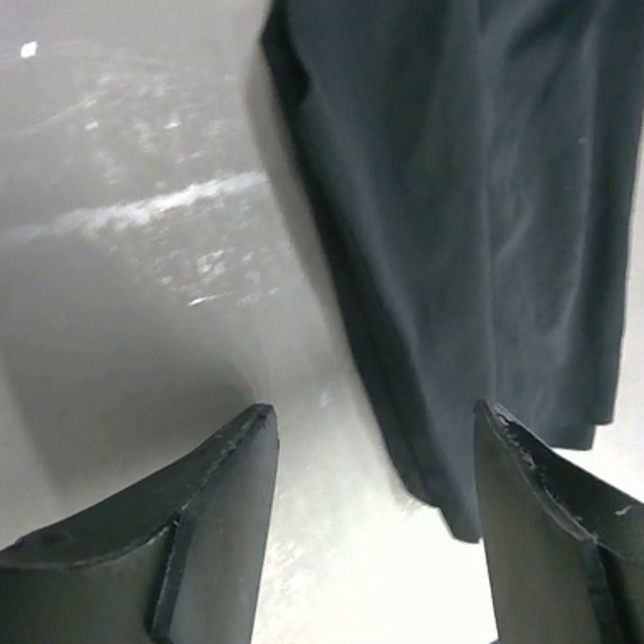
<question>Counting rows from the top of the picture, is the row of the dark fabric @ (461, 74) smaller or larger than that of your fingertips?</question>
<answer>smaller</answer>
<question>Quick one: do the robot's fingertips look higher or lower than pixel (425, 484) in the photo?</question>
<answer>higher</answer>
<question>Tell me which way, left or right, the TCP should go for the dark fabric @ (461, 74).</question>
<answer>right</answer>
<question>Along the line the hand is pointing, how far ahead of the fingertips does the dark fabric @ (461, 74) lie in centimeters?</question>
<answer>6.7</answer>
